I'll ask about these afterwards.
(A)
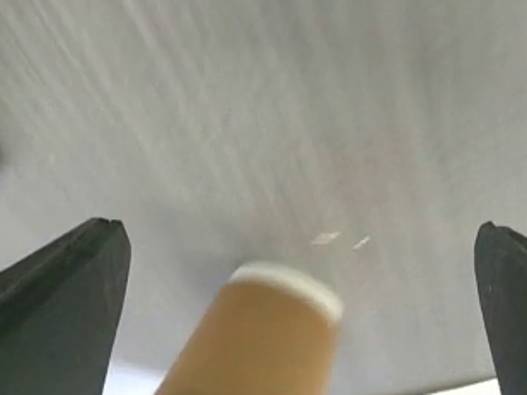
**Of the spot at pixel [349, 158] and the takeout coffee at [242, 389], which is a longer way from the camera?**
The takeout coffee at [242, 389].

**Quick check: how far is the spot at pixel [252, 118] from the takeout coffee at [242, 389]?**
0.121 m

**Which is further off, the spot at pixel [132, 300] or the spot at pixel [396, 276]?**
It's the spot at pixel [132, 300].

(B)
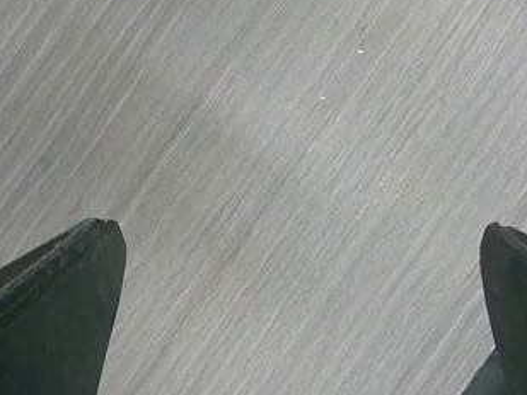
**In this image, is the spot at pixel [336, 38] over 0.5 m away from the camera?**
No

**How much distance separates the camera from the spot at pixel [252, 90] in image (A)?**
It's roughly 0.247 m from the lens.

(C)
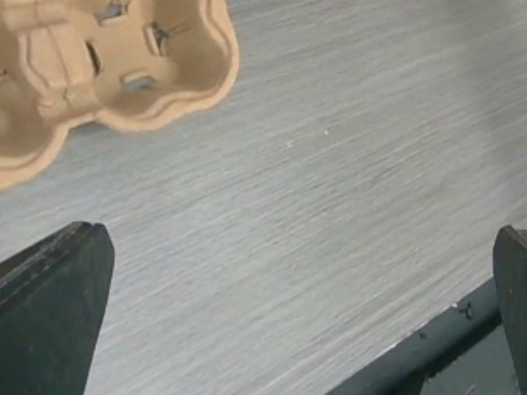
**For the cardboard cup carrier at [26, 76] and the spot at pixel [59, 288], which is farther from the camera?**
The cardboard cup carrier at [26, 76].

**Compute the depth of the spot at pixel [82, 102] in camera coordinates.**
The depth is 0.362 m.

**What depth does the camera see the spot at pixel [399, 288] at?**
The depth is 0.520 m.

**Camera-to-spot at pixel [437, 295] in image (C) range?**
The spot at pixel [437, 295] in image (C) sits about 0.541 m away.

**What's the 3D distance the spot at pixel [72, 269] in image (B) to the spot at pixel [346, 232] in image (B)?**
The distance is about 0.277 m.

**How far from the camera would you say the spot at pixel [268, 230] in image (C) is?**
Its depth is about 0.460 m.

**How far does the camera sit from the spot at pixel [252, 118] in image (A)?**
Roughly 0.259 m.

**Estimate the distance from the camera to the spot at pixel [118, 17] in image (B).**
Around 0.365 m.

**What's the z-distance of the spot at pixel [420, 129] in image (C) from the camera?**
0.539 m.

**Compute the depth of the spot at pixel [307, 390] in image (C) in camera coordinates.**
Maybe 0.472 m.

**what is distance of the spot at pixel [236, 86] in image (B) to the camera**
Its depth is about 0.373 m.

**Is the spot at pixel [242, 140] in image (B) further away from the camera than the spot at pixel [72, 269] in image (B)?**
Yes

